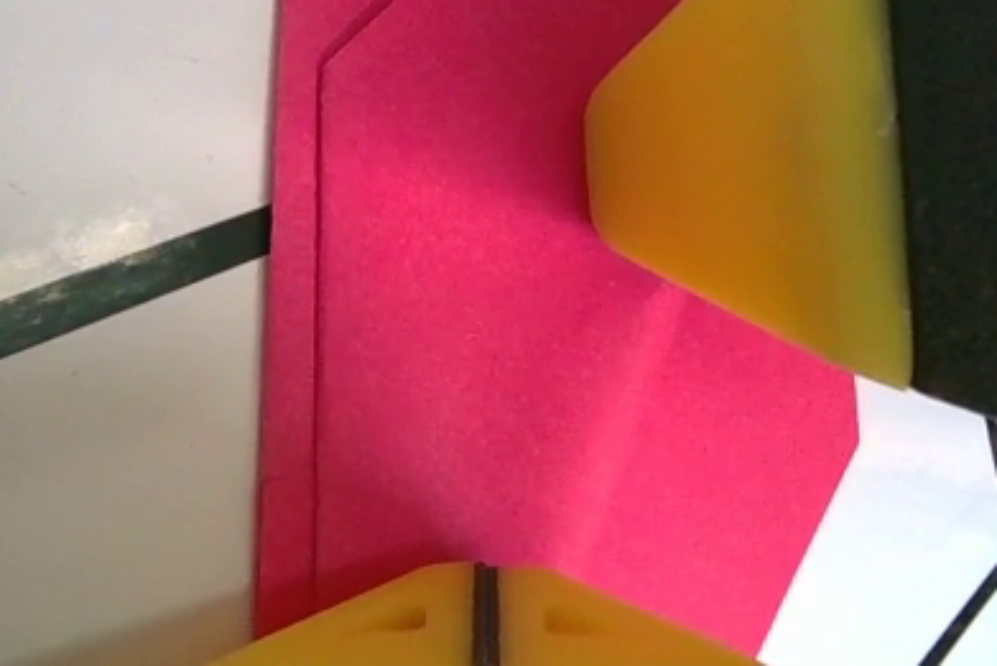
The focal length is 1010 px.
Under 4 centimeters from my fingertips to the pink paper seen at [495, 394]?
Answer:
Yes
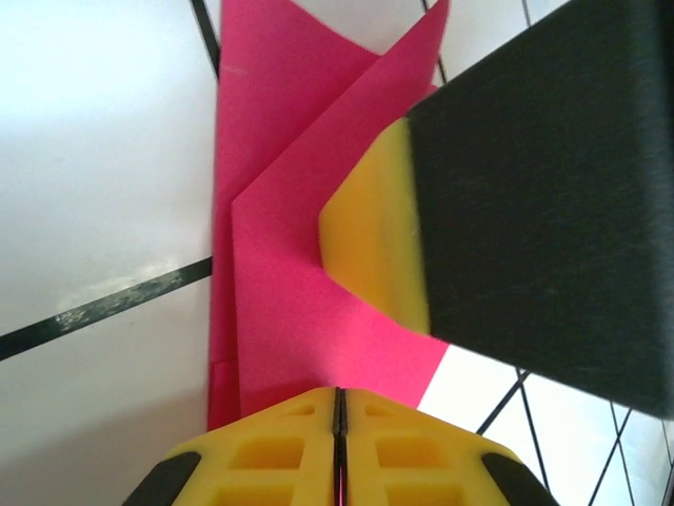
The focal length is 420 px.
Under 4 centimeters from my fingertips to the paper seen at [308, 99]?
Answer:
No
